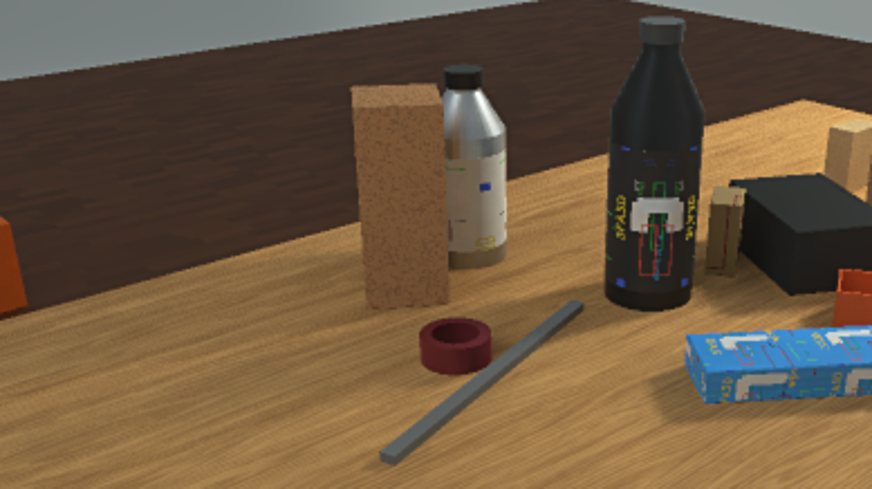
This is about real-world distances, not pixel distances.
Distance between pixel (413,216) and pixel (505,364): 138 mm
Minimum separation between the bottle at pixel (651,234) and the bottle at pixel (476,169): 95 mm
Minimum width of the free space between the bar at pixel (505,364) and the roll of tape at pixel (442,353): 6 mm
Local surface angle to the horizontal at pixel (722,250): 90°
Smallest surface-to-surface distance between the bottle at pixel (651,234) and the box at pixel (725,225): 27 mm
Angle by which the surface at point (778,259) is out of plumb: 0°
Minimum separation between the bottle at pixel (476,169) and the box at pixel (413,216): 13 mm
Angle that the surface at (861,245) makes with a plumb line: 0°
